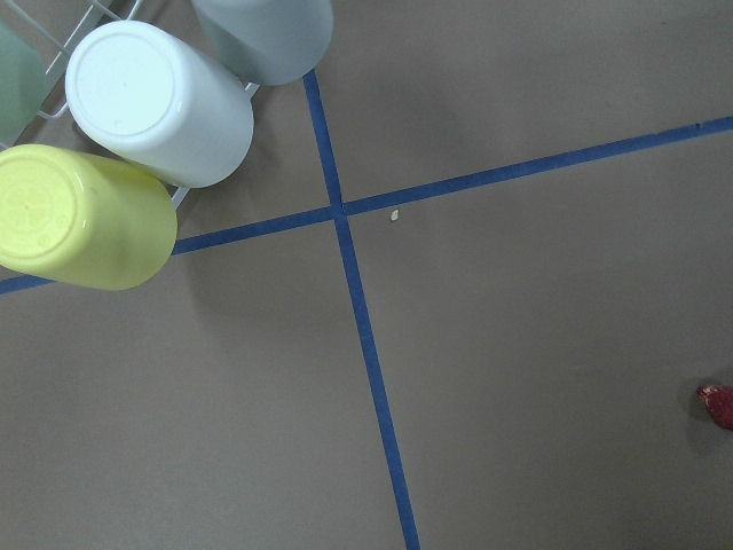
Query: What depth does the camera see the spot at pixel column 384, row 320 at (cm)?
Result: 38.7 cm.
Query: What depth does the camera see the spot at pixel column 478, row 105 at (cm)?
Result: 38.6 cm.
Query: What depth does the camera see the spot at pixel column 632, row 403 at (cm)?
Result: 38.1 cm.
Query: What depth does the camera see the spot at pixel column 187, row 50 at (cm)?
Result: 24.1 cm.
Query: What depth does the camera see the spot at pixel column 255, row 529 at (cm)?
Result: 38.7 cm.
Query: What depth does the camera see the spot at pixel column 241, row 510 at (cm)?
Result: 38.8 cm.
